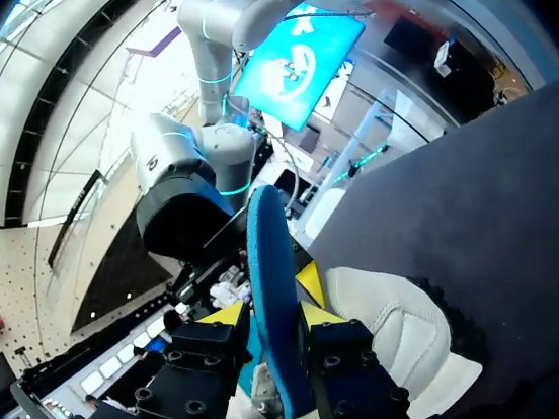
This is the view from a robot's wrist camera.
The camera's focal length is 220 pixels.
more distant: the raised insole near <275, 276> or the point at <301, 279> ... the point at <301, 279>
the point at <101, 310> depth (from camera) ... 4.63 metres
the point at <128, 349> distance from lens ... 4.32 metres
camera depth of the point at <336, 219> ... 0.78 metres
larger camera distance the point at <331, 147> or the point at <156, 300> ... the point at <156, 300>
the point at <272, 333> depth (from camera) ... 0.09 metres
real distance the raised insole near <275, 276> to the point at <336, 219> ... 0.71 metres
